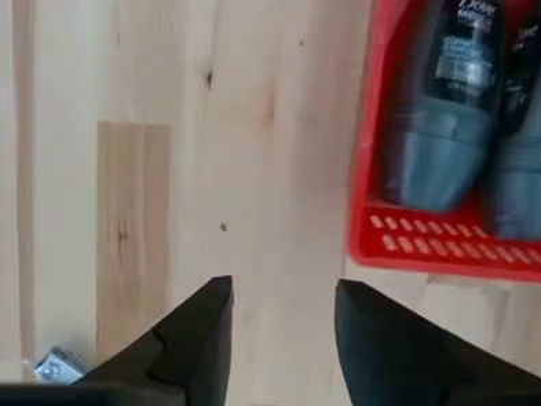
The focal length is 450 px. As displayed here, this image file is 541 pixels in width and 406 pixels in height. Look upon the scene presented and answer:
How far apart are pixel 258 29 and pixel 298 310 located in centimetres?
14.5

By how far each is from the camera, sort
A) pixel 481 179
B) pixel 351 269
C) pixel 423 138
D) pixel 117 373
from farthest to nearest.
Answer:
1. pixel 351 269
2. pixel 481 179
3. pixel 423 138
4. pixel 117 373

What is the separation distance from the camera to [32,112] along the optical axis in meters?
0.223

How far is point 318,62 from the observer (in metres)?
0.221

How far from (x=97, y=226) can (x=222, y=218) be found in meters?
0.067

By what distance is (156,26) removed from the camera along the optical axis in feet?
0.715

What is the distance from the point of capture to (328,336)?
243 mm

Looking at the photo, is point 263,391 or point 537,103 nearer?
point 537,103

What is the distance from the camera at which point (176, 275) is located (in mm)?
237

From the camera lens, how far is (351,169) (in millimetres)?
227

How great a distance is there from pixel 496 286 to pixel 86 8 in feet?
0.827

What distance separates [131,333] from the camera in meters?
0.241

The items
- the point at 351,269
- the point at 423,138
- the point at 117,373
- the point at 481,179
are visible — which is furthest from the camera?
the point at 351,269

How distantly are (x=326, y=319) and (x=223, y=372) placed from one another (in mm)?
162

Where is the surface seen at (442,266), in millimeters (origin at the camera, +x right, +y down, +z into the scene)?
(67, 25, 178)

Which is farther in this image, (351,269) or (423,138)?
(351,269)

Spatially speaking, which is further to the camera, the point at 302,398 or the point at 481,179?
the point at 302,398

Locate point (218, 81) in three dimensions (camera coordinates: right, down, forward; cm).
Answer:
(-2.6, -6.0, 22.2)

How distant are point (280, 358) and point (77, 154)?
6.06 inches

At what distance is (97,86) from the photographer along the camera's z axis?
22.1 centimetres

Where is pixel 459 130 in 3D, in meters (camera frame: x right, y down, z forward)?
(0.075, -0.029, 0.183)

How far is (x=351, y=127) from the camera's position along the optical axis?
226 mm

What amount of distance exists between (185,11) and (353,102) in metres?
0.093
